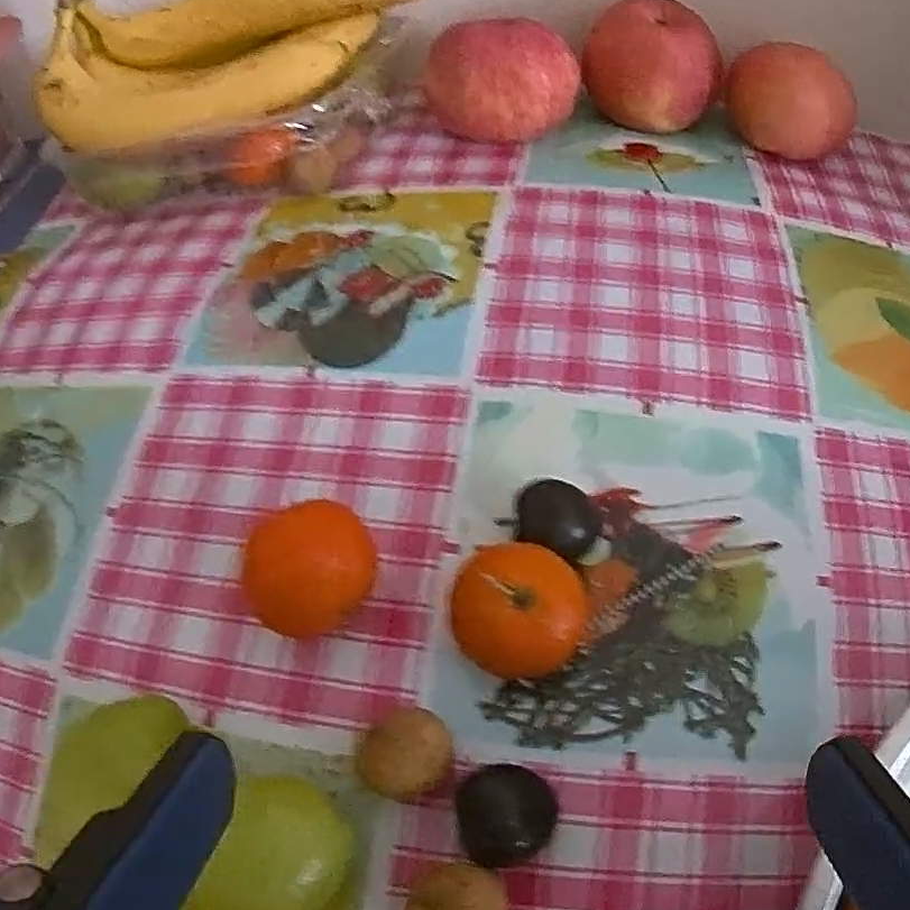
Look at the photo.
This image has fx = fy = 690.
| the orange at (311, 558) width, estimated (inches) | 1.5 |
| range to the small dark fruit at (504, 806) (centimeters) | 15.9 |
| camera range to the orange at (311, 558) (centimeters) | 17.5 |
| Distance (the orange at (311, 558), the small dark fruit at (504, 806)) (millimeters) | 80 |
